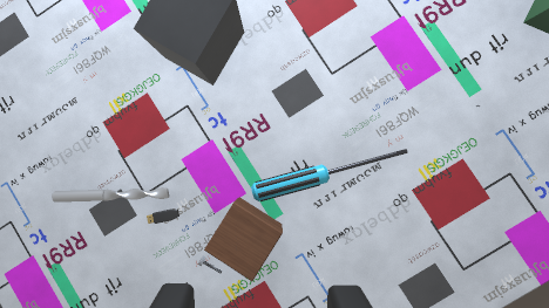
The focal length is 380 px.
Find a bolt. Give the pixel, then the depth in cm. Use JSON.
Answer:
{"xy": [203, 261], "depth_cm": 36.2}

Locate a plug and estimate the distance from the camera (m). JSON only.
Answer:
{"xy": [163, 216], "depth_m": 0.361}

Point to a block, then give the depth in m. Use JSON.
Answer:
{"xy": [244, 238], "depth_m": 0.320}

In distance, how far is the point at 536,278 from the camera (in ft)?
1.204

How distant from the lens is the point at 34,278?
1.209 ft

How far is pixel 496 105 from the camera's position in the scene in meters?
0.370

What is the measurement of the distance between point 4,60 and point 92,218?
190 millimetres

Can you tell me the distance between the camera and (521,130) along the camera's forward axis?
37.0 cm

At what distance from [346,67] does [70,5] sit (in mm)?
287

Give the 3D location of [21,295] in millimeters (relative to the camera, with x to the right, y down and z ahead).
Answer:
(-257, 144, 368)

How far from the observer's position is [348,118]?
1.216 ft

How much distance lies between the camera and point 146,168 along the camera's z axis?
1.215 ft

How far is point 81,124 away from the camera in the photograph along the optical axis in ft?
1.219

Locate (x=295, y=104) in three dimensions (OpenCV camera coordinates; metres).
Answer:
(0.019, -0.048, 0.371)

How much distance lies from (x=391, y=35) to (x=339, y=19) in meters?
0.051

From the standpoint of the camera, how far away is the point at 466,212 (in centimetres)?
36.8

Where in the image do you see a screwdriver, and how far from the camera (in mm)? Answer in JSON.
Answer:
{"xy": [305, 178], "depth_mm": 351}

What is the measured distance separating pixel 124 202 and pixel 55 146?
92 mm
